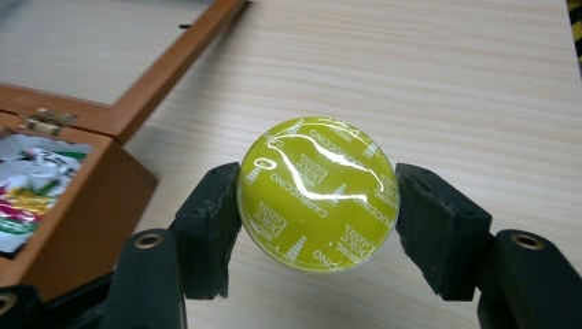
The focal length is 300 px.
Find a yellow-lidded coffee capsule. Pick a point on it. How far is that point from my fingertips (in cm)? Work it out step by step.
Where the fingertips would meet: pixel (314, 181), depth ~ 11.2 cm
Yellow-lidded coffee capsule: pixel (317, 198), depth ~ 8.3 cm
Ahead = object depth - fingertip depth = 8.3 - 11.2 = -2.9 cm
Right of the fingertips ~ -0.1 cm
Down from the fingertips ~ 0.3 cm
Straight-line distance = sqrt(ahead**2 + right**2 + down**2) = sqrt((-2.9)**2 + (-0.1)**2 + 0.3**2) = 2.9 cm
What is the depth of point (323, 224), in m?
0.082
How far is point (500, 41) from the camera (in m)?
0.223
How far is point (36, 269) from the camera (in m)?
0.122
